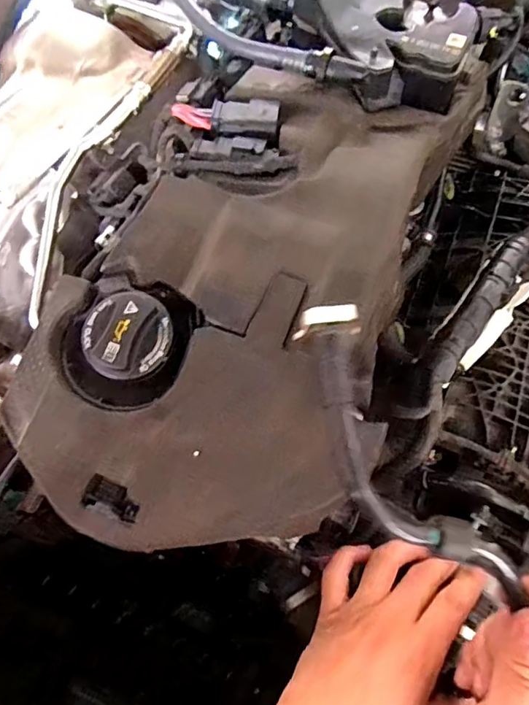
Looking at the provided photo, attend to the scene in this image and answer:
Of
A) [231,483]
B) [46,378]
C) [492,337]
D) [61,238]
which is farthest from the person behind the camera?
[61,238]

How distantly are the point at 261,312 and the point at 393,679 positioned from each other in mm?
215

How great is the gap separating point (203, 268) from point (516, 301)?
0.231 m

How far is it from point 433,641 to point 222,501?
142 millimetres

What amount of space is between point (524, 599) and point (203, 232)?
0.277 metres

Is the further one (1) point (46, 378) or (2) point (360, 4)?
(2) point (360, 4)

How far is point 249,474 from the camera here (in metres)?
0.292

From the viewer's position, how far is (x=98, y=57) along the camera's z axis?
0.448 meters

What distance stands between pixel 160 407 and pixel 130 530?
0.071 metres

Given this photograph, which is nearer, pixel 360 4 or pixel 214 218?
pixel 214 218

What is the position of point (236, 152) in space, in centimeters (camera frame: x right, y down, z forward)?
(-2.0, -14.4, 35.5)

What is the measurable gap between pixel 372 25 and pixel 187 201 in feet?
0.669

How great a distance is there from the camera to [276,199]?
33.5 cm

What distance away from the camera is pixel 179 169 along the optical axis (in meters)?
0.354

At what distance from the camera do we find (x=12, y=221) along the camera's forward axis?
1.244 feet

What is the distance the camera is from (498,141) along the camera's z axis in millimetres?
562

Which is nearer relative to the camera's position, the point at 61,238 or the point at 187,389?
the point at 187,389

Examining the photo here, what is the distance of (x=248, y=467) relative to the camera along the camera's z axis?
0.293 m

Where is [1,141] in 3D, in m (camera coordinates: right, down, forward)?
(-0.212, -0.171, 0.407)

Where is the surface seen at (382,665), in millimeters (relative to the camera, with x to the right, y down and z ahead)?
(65, 170, 277)

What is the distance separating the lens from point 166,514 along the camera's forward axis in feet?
0.963

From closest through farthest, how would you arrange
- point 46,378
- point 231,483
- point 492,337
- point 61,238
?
1. point 231,483
2. point 46,378
3. point 492,337
4. point 61,238

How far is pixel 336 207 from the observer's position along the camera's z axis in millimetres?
322
